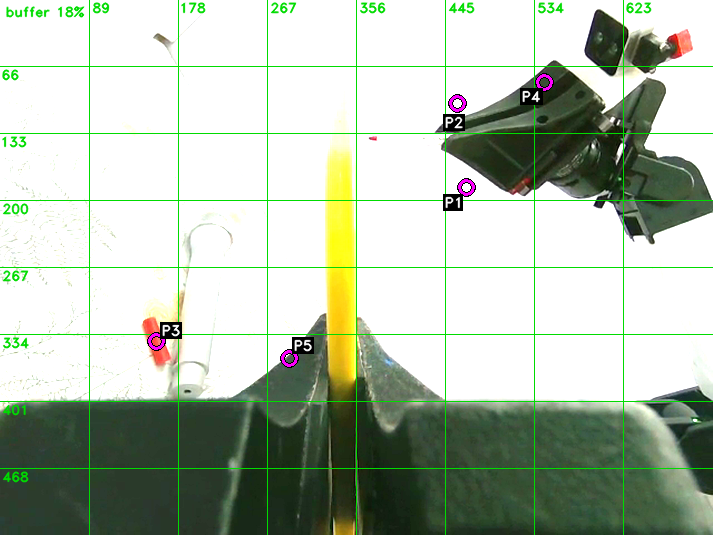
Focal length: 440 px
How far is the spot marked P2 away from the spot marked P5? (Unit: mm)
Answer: Around 700 mm.
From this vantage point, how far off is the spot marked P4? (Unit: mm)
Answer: Around 361 mm.
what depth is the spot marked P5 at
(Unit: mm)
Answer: Around 100 mm.
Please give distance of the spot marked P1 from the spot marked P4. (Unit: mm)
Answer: Around 360 mm.
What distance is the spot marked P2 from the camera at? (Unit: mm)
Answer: Around 708 mm.
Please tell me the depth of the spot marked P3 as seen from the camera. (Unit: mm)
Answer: Around 370 mm.
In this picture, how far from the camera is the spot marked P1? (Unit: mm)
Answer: Around 719 mm.
